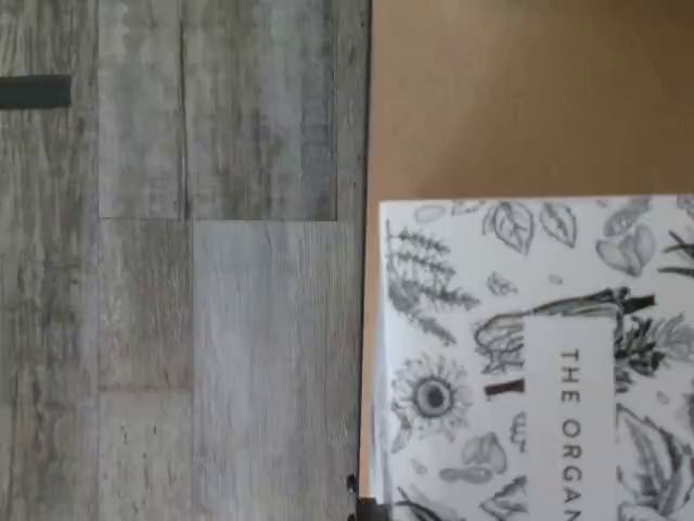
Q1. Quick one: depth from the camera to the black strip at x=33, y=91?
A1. It's roughly 14.6 inches from the lens.

